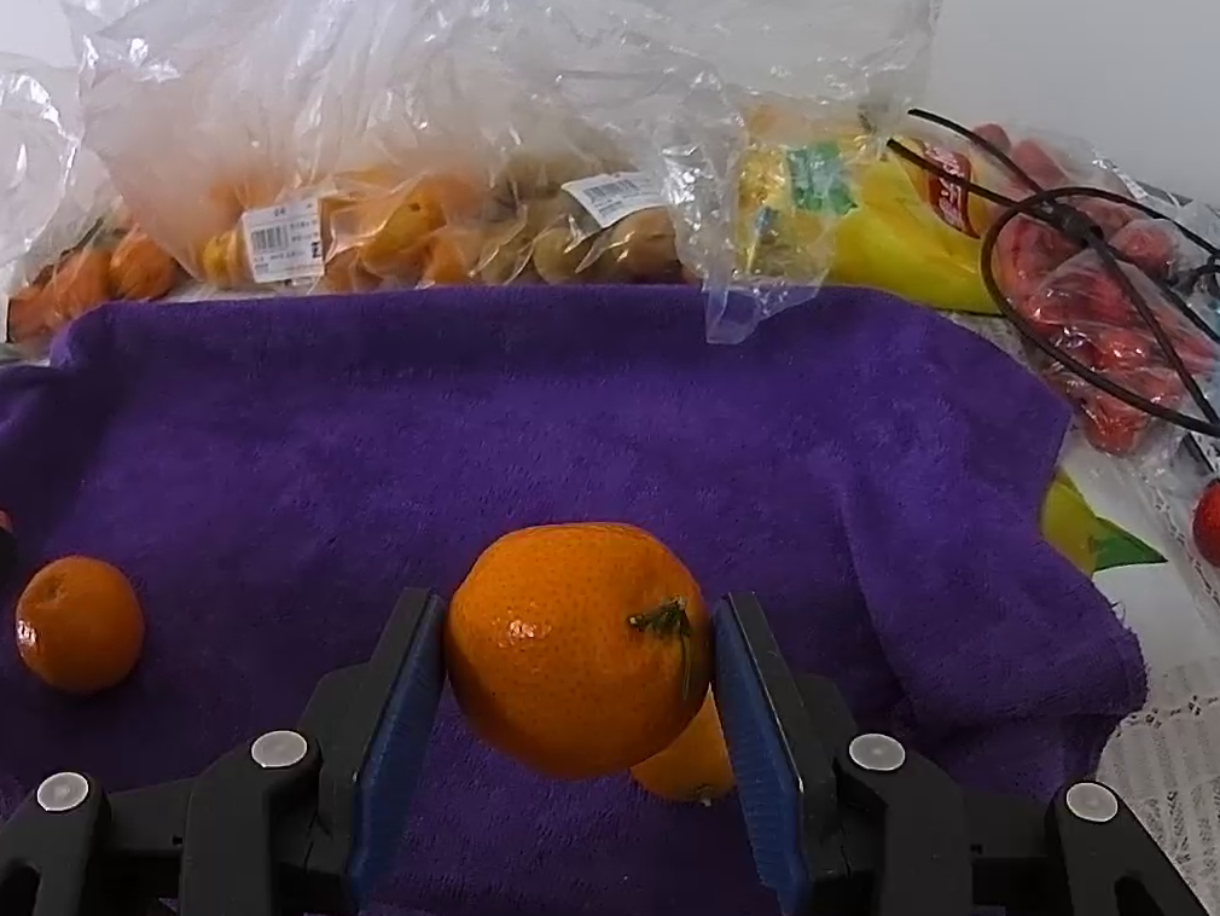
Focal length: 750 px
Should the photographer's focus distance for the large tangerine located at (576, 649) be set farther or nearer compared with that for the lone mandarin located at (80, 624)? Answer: Nearer.
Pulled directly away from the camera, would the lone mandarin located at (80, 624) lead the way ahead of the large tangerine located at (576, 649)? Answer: Yes.
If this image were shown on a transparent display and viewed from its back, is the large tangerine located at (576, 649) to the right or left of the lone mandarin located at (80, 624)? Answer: Left.
